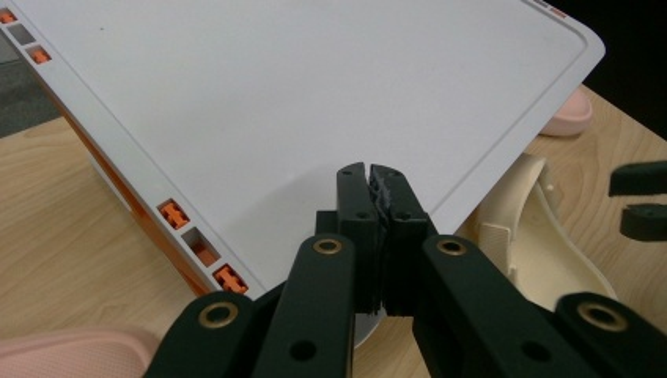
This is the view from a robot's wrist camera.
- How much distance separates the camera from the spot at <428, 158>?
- 5.1 inches.
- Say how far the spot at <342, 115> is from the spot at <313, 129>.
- 0.5 inches.
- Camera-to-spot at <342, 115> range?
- 5.3 inches.
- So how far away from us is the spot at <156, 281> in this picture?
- 9.8 inches.
